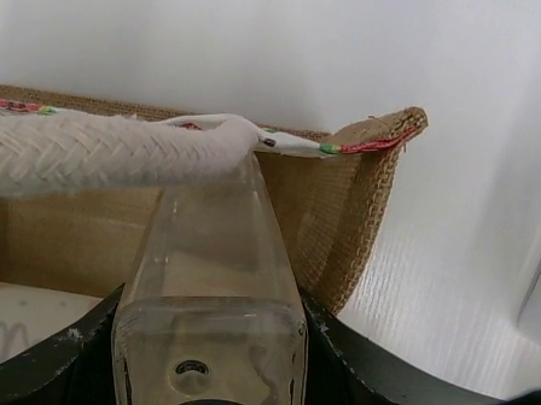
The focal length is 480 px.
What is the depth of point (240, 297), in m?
0.10
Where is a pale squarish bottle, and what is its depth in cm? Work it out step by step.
Position in the image: (211, 324)
Endpoints: (114, 333), (306, 333)
Apparent size = 306 - 114 = 192 px
Real size ≈ 4.1 cm
Distance from the camera = focal length · real size / apparent size = 480 · 4.1 / 192 = 10.2 cm
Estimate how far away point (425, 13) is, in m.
0.27
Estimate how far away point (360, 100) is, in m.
0.27
